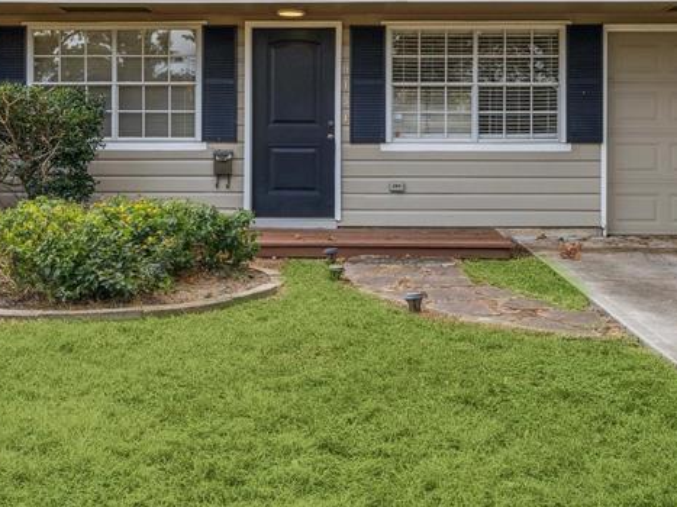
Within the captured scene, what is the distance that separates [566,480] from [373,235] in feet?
17.2

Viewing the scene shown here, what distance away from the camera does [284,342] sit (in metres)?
4.11

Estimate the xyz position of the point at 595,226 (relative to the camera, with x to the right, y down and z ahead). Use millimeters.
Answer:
(2609, -284, 8161)

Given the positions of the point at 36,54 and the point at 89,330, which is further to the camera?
the point at 36,54

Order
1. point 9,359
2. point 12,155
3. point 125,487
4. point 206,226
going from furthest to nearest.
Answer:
point 12,155 → point 206,226 → point 9,359 → point 125,487

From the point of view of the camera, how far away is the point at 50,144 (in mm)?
7221

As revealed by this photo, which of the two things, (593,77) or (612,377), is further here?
(593,77)

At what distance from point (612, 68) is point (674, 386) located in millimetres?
5399

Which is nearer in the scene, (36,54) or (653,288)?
(653,288)

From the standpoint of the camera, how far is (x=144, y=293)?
502cm

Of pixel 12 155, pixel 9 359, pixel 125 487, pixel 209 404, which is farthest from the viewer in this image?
pixel 12 155

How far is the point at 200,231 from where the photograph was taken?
17.9ft

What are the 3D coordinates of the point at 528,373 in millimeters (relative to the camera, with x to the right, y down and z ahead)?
(834, 515, 3594)

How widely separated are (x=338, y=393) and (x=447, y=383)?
1.57ft

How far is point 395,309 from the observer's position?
16.1ft

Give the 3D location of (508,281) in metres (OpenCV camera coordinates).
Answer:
(1.22, 0.19, 5.84)

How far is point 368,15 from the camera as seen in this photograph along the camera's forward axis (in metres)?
7.97

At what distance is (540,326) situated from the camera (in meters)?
4.44

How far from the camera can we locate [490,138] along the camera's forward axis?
26.8 ft

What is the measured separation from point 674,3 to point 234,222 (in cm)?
475

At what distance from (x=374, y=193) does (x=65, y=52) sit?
11.6 feet

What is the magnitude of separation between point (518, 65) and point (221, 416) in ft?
19.7

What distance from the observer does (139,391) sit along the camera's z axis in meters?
3.41
